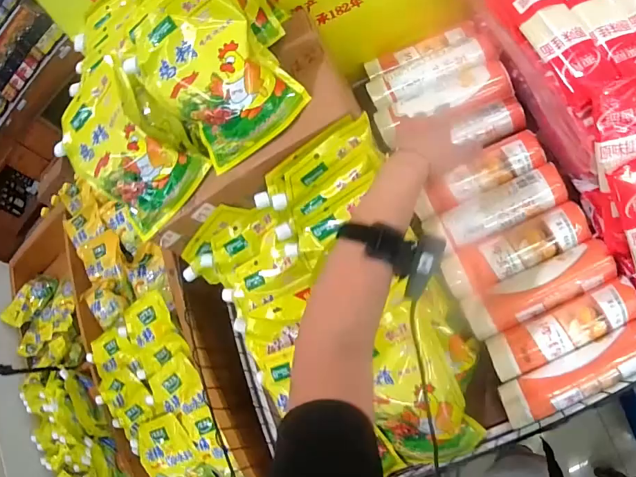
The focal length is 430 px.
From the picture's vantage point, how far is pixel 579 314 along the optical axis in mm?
520

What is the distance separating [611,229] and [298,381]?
460 millimetres

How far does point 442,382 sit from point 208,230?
0.436 m

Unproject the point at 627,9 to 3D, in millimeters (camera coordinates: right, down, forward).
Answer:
(411, -346, 426)

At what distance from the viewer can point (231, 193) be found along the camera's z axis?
24.95 inches

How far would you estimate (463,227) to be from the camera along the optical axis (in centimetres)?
64.3

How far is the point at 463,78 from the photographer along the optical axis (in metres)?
0.659

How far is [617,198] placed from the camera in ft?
1.486

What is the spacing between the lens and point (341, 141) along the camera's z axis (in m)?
0.580

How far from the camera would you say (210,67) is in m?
0.543

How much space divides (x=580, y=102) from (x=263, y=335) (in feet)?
1.948

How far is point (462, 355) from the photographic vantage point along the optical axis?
0.584 m

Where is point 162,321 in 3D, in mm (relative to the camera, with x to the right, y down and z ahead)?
(-329, 160, 822)

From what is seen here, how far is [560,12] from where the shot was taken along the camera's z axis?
0.468 metres

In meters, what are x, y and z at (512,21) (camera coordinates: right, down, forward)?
(0.265, -0.331, 0.526)
